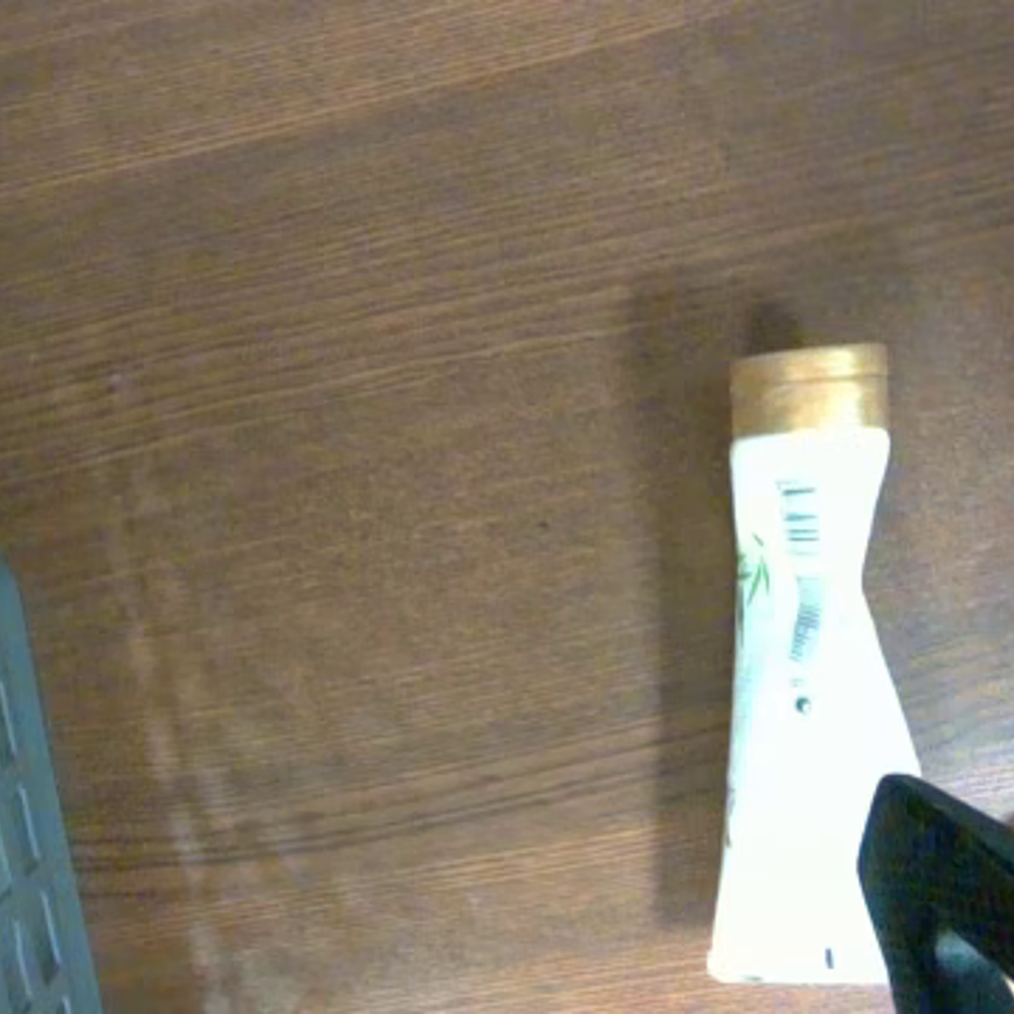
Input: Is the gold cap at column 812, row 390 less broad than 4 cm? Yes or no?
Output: Yes.
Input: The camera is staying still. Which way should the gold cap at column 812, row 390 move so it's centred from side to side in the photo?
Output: Left.
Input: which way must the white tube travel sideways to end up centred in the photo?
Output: Left.
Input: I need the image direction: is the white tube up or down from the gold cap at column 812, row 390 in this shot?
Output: Down.
